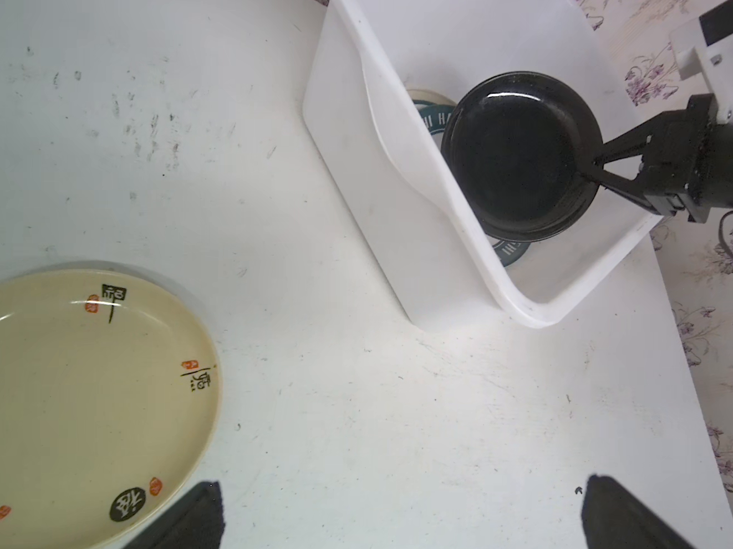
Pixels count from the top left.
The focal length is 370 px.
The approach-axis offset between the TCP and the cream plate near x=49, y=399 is 11.0 centimetres.
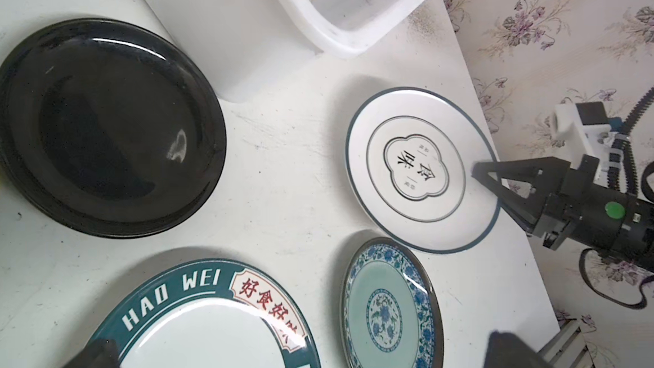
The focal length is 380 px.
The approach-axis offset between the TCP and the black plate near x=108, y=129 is 18.0 centimetres.
